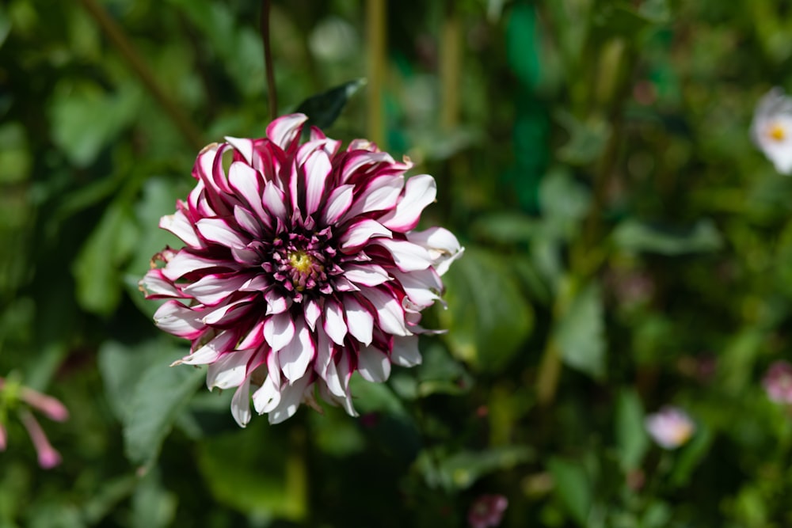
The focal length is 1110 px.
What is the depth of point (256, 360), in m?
0.385
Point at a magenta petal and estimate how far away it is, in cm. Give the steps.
Location: (315, 180)
Edge pixels: (310, 214), (320, 150)
Size in the image = sqrt((320 - 310)**2 + (214 - 150)**2) = 65 px
Actual size ~ 2.3 cm
Depth = focal length * actual size / size in the image = 1110 * 2.3 / 65 = 39.3 cm
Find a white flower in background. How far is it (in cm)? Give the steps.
Location: (670, 427)
Edge pixels: (645, 423), (694, 431)
Size in the image = sqrt((694 - 645)**2 + (431 - 423)**2) = 50 px
Actual size ~ 3.0 cm
Depth = focal length * actual size / size in the image = 1110 * 3.0 / 50 = 66.6 cm
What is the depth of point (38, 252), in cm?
56.1
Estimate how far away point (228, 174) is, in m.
0.383
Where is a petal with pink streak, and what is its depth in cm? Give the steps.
Location: (192, 264)
Edge pixels: (162, 268), (235, 263)
Size in the image = sqrt((235 - 162)**2 + (268 - 263)**2) = 73 px
Actual size ~ 2.5 cm
Depth = focal length * actual size / size in the image = 1110 * 2.5 / 73 = 38.0 cm
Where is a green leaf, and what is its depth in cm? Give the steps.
Location: (484, 310)
Edge pixels: (476, 248), (492, 370)
Size in the image = sqrt((492 - 476)**2 + (370 - 248)**2) = 123 px
Actual size ~ 5.9 cm
Depth = focal length * actual size / size in the image = 1110 * 5.9 / 123 = 53.2 cm
